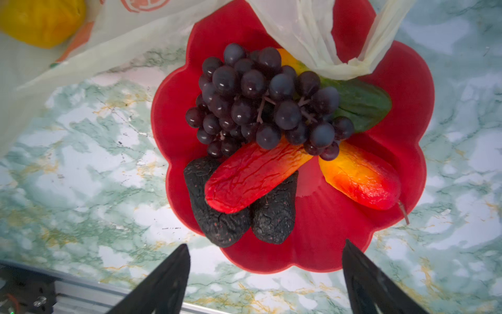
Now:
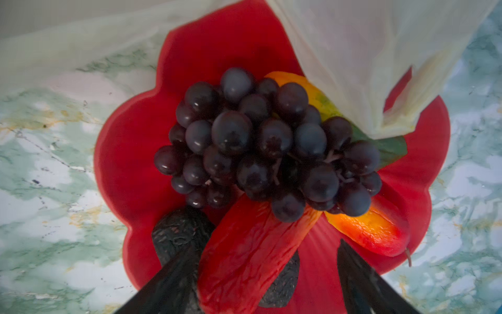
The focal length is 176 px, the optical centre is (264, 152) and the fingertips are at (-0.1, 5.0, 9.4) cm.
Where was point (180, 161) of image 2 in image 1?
[201, 117]
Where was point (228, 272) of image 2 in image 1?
[223, 176]
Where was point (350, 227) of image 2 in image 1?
[341, 180]
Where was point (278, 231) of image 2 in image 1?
[263, 158]
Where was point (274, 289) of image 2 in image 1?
[270, 223]
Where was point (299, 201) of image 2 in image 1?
[274, 131]
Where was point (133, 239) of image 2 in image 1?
[172, 174]
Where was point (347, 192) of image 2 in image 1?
[314, 127]
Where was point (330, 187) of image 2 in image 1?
[293, 115]
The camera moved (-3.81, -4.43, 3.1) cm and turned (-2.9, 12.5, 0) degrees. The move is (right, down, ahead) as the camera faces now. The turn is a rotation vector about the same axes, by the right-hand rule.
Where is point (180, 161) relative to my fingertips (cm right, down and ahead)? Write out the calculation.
In image 1: (201, 117)
Lens distortion: small
With the camera's turn undone = (201, 117) rotated by (2.9, -12.5, 0) degrees = (152, 103)
Parallax in y = 103 - 161 = -58 px
Pixels from centre = 103 - 152 = -49 px
Depth = (focal length * move down - pixels from centre * move ahead) / parallax = (176 * (-4.43) - (-49) * 3.1) / (-58) = (-779.68 - (-151.9)) / (-58) = -627.78 / (-58) = 10.8 cm
Right of the camera = (x - centre x) * depth / focal length = (180 - 264) * 10.8 / 176 = -5.2 cm
Down from the camera = (y - centre y) * depth / focal length = (161 - 152) * 10.8 / 176 = 0.6 cm
Offset = (right, down, depth) - fingertips = (-5.2, 0.6, 10.8) - (-0.1, 5.0, 9.4) = (-5.1, -4.4, 1.4) cm
Would closing now pinch that exact spot? no
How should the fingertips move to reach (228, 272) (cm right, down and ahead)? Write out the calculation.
In image 1: (223, 176)
Lens distortion: small
With the camera's turn undone = (223, 176) rotated by (2.9, -12.5, 0) degrees = (180, 168)
Parallax in y = 168 - 272 = -104 px
Pixels from centre = 168 - 152 = 16 px
Depth = (focal length * move down - pixels from centre * move ahead) / parallax = (176 * (-4.43) - 16 * 3.1) / (-104) = (-779.68 - 49.6) / (-104) = -829.28 / (-104) = 8.0 cm
Right of the camera ~ -1.7 cm
Down from the camera ~ 5.1 cm
Offset = (right, down, depth) - fingertips = (-1.7, 5.1, 8.0) - (-0.1, 5.0, 9.4) = (-1.6, 0.1, -1.4) cm
Would closing now pinch that exact spot? yes
